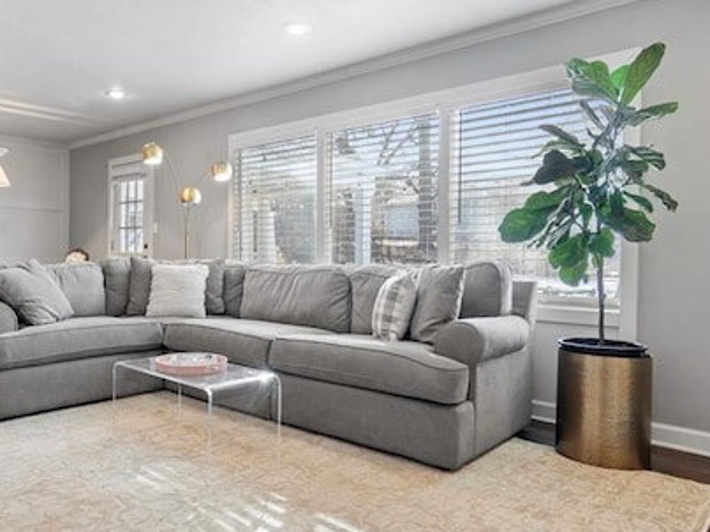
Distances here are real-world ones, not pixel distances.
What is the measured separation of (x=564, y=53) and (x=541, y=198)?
1.13 metres

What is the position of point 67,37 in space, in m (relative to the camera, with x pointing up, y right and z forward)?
(1.58, -1.99, 3.73)

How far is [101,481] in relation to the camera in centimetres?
239

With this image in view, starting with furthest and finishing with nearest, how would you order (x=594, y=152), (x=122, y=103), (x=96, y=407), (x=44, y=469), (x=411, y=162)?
(x=122, y=103), (x=411, y=162), (x=96, y=407), (x=594, y=152), (x=44, y=469)

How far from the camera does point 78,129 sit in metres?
6.64

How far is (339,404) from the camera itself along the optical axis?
3.06 metres

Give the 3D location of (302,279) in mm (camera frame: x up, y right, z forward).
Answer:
(-91, -388, 4122)

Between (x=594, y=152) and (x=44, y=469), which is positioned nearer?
(x=44, y=469)

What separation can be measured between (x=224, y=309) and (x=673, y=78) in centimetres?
328

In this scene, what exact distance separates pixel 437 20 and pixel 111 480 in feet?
10.4

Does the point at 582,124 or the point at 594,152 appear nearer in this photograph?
the point at 594,152

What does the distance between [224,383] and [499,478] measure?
129cm

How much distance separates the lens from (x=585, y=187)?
297 centimetres

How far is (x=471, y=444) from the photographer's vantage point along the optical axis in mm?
2815

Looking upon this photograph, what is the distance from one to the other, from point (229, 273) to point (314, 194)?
3.22 ft

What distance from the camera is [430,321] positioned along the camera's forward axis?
10.6ft

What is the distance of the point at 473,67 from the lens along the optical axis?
3946 mm

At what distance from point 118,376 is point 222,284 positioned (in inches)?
44.9

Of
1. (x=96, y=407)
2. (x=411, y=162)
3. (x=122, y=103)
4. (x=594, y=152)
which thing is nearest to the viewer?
(x=594, y=152)

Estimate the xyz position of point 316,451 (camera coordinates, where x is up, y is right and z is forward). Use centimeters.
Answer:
(-91, -20, 291)

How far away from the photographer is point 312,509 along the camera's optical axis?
7.38 ft

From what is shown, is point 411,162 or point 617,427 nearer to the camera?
point 617,427

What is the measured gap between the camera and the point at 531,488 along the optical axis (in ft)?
8.54
